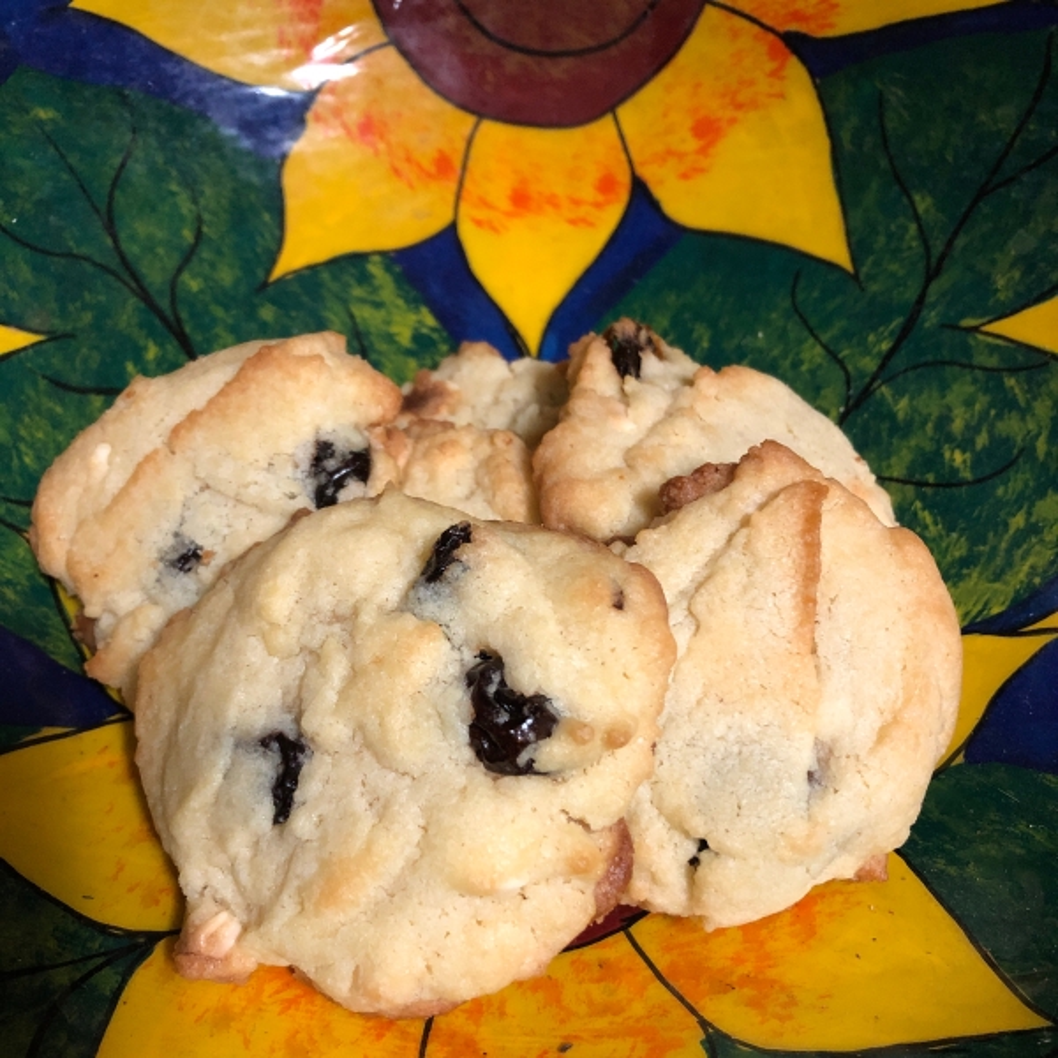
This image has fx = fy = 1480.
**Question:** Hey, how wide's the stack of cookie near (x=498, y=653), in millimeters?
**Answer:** Approximately 106 mm

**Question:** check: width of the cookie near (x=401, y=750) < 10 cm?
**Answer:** Yes

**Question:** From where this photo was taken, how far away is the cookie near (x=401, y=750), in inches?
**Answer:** Approximately 6.7 in

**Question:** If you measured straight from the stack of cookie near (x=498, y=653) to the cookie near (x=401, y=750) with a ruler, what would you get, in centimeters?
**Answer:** Approximately 1.6 cm

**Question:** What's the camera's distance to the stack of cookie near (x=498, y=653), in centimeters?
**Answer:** Approximately 17.2 cm

